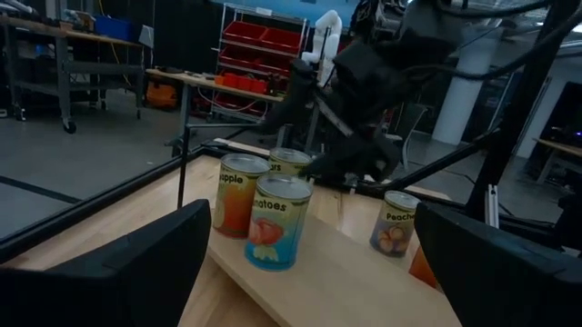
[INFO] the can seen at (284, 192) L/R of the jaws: left
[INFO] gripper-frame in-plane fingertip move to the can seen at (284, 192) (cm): left: 2, down: 9
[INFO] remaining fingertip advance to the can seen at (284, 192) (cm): 21
